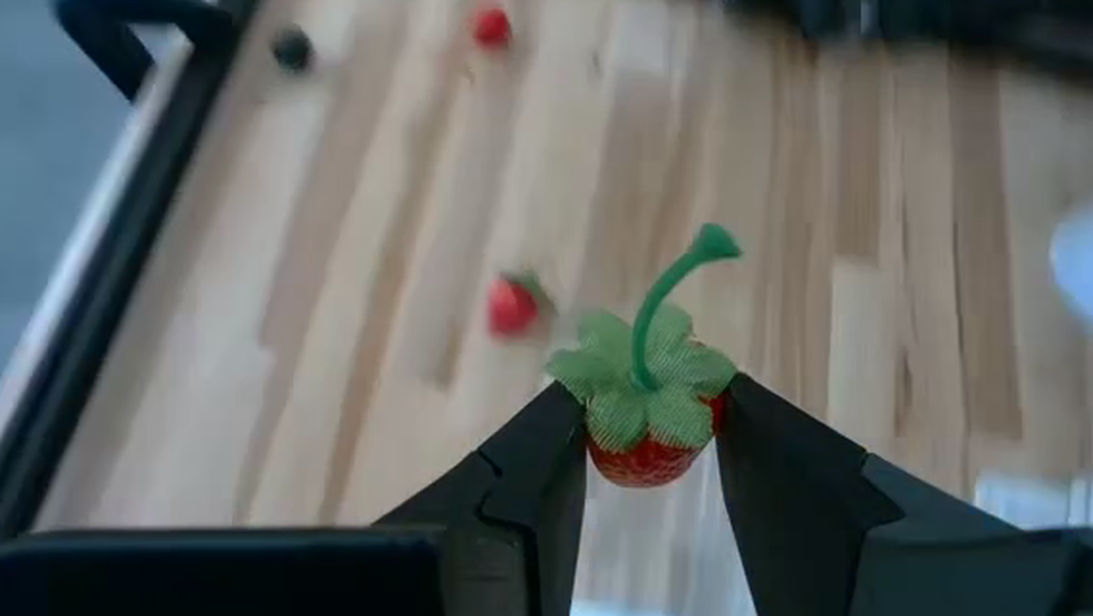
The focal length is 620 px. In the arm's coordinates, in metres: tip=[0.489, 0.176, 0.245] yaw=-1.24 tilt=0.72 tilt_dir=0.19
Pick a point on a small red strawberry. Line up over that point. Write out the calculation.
Small red strawberry: at (643, 450)
Spot straight below the gripper: (662, 407)
Gap right in the picture: about -0.005 m
Gap up in the picture: about -0.008 m
Picture right, in the arm's axes = (cos(yaw), sin(yaw)) = (cos(-1.24), sin(-1.24)) = (0.325, -0.946)
Picture up, in the arm's axes = (-sin(yaw), cos(yaw)) = (0.946, 0.325)
Move = gap right * picture right + gap up * picture up = -0.005 * (0.325, -0.946) + (-0.008) * (0.946, 0.325) = (-0.009, 0.002) m
Target = tip + move = (0.489, 0.176) + (-0.009, 0.002) = (0.480, 0.178) m
Distance to move = sqrt((-0.009)^2 + 0.002^2) = 0.009 m
Lined up before the move (within 0.02 m)? 0.009 < 0.02, so yes
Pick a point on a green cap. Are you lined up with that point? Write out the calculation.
Green cap: at (639, 379)
Spot straight below the gripper: (662, 407)
Gap right in the picture: about -0.005 m
Gap up in the picture: about 0.003 m
Picture right, in the arm's axes = (cos(yaw), sin(yaw)) = (cos(-1.24), sin(-1.24)) = (0.325, -0.946)
Picture up, in the arm's axes = (-sin(yaw), cos(yaw)) = (0.946, 0.325)
Move = gap right * picture right + gap up * picture up = -0.005 * (0.325, -0.946) + 0.003 * (0.946, 0.325) = (0.001, 0.006) m
Target = tip + move = (0.489, 0.176) + (0.001, 0.006) = (0.490, 0.182) m
Distance to move = sqrt(0.001^2 + 0.006^2) = 0.006 m
Lined up (within 0.02 m)? 0.006 < 0.02, so yes
